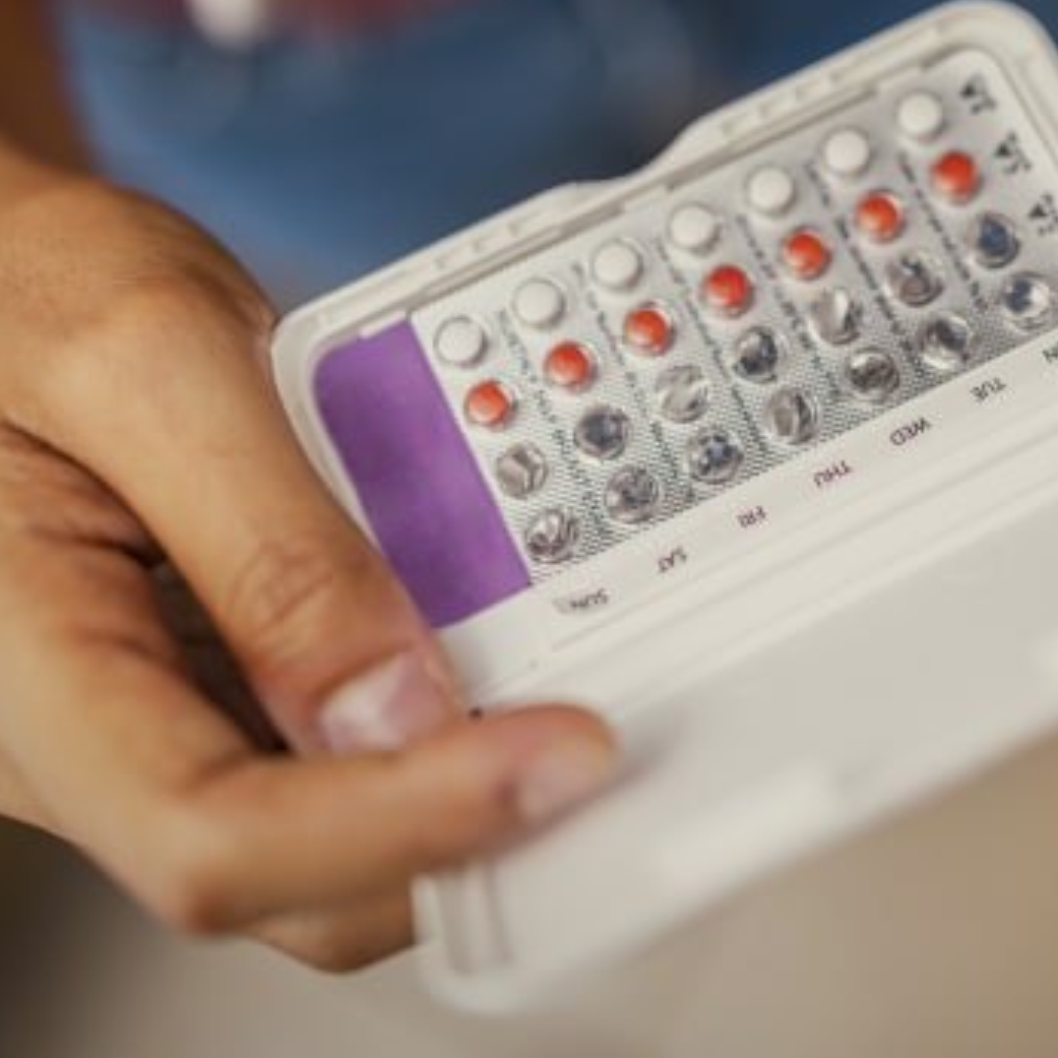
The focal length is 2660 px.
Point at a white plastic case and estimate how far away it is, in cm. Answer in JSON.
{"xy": [843, 522], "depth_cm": 31.3}
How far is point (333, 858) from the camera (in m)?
0.286
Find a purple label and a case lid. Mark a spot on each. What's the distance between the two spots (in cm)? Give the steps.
Purple label: pixel (416, 477), depth ≈ 32.6 cm
Case lid: pixel (928, 657), depth ≈ 29.4 cm
Gap in the image plane ≈ 6.3 cm
Depth gap = 32.6 − 29.4 = 3.2 cm
Straight-line distance = √(gap in the image plane² + depth gap²) = √(6.3² + 3.2²) = 7.1 cm
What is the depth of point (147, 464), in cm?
31.4
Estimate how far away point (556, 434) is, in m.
0.325
